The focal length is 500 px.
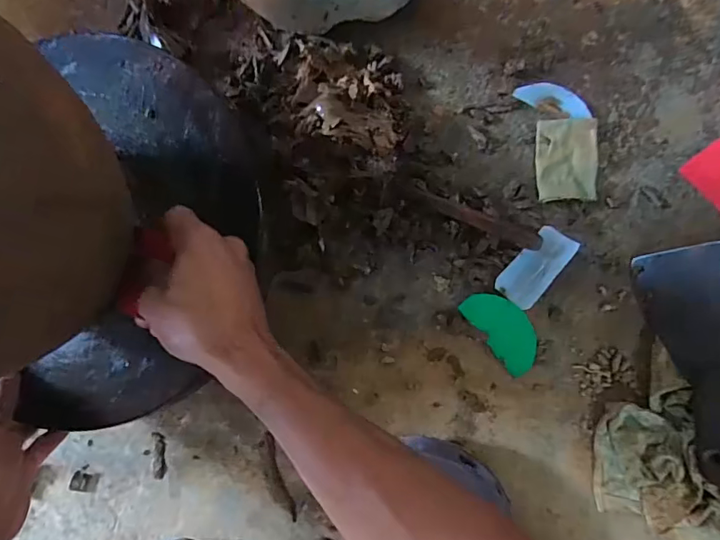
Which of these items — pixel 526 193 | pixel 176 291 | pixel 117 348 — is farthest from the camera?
pixel 526 193

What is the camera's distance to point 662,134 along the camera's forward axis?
44.9cm

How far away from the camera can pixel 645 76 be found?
0.46 metres

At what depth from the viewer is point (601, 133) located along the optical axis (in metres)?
0.46

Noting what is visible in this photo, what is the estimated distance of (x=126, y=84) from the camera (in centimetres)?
43.5

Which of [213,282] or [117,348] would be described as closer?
[213,282]

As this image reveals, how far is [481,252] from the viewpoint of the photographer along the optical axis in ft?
1.52

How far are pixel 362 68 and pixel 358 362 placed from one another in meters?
0.29

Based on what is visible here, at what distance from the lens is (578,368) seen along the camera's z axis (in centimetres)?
44.9

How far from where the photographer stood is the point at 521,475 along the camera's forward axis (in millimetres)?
452

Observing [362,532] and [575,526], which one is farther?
[575,526]

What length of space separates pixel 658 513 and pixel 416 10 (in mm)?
505

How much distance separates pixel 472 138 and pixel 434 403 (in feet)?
0.84

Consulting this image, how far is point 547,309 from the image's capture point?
1.493 feet

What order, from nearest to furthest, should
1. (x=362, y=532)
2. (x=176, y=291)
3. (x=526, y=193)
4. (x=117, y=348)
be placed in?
(x=362, y=532) → (x=176, y=291) → (x=117, y=348) → (x=526, y=193)

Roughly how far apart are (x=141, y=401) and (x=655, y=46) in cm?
55.7

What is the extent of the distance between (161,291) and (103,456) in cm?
29.4

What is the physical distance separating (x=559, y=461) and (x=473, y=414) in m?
0.09

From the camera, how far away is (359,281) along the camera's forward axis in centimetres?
48.2

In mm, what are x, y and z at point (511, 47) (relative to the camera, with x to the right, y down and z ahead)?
(145, -212, 472)

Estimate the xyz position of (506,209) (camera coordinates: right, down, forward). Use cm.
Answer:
(13.6, -5.6, 46.2)

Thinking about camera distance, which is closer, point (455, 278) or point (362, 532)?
point (362, 532)

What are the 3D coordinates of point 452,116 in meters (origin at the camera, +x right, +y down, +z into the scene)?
(0.089, -0.148, 0.479)
